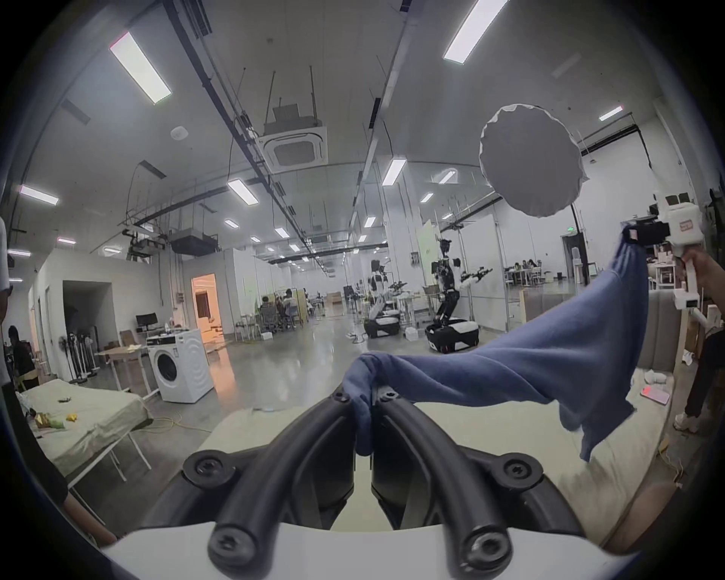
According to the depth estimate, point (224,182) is 5.33 m from the camera.
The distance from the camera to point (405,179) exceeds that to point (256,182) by 2.49 m.
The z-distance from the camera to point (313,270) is 8.09 m.
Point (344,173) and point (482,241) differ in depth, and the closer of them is point (482,241).
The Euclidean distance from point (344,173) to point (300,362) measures 6.45 m.
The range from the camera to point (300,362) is 3.42 m.
